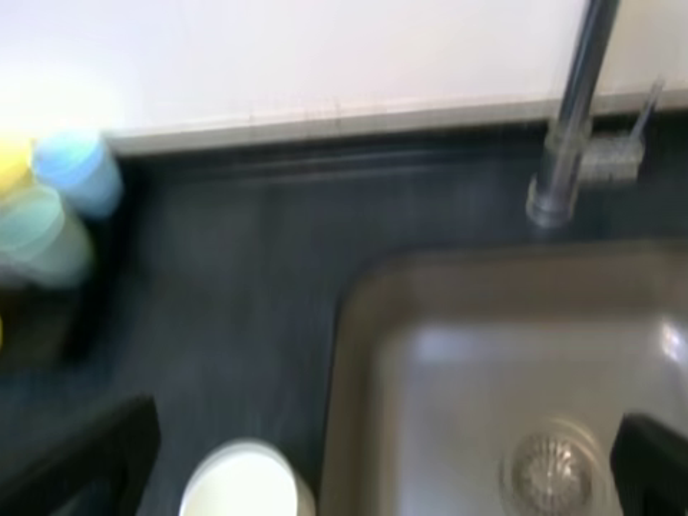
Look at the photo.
Looking through the camera, the drain near (549, 466) is about 349 millimeters away.
Looking at the white cup near (248, 483) and the spot at (677, 26), the one further back is the spot at (677, 26).
Of the spot at (214, 429) and the spot at (214, 80), the one farther from the camera is the spot at (214, 80).
The z-distance from the camera to the spot at (308, 324) is 456 millimeters.
The segment joining the white cup near (248, 483) and the drain near (549, 466) has a length of 228 millimeters.
The segment joining the spot at (202, 56) and the spot at (588, 128) has a length of 387 millimeters.
Out of the spot at (202, 56) and the spot at (588, 128), closest to the camera is the spot at (588, 128).
From the viewpoint of this photo, the spot at (538, 263) is 455 millimeters away.
